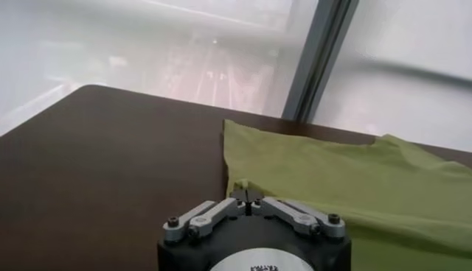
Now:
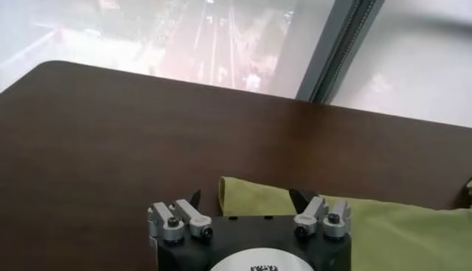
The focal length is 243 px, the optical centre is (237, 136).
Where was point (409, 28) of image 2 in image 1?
[364, 67]
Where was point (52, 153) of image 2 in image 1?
[94, 137]
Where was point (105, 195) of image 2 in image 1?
[131, 162]
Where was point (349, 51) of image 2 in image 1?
[319, 84]
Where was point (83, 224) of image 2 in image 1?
[117, 177]
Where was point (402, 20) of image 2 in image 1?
[357, 61]
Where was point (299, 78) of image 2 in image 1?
[281, 106]
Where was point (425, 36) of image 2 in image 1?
[377, 73]
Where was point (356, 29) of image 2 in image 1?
[323, 67]
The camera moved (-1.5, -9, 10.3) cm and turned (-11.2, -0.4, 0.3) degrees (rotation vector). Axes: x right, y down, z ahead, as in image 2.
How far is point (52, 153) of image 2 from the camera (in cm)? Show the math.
In image 1: (94, 137)
Lens distortion: small
With the camera's turn undone = (94, 137) rotated by (11.2, 0.4, -0.3) degrees = (94, 90)
Disparity in y = 90 - 153 = -63 px
Pixels from centre = 90 - 136 = -46 px
Depth = (focal length × move down - pixels from centre × move ahead) / disparity = (243 × (-9) - (-46) × 10.3) / (-63) = (-2187 - (-473.8)) / (-63) = -1713.2 / (-63) = 27.2 cm
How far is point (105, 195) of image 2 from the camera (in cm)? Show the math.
In image 1: (131, 162)
Lens distortion: small
With the camera's turn undone = (131, 162) rotated by (11.2, 0.4, -0.3) degrees = (133, 115)
Disparity in y = 115 - 195 = -80 px
Pixels from centre = 115 - 136 = -21 px
Depth = (focal length × move down - pixels from centre × move ahead) / disparity = (243 × (-9) - (-21) × 10.3) / (-80) = (-2187 - (-216.3)) / (-80) = -1970.7 / (-80) = 24.6 cm
